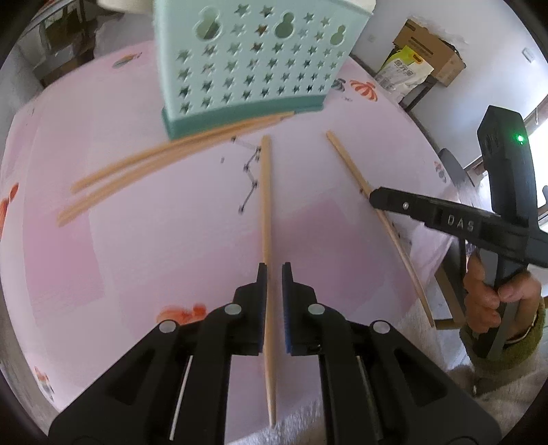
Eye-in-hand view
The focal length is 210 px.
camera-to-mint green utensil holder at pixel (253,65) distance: 14 centimeters
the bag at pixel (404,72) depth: 93 centimeters
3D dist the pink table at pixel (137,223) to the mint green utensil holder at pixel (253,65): 15 centimeters
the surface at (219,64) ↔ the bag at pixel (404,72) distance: 147 centimeters
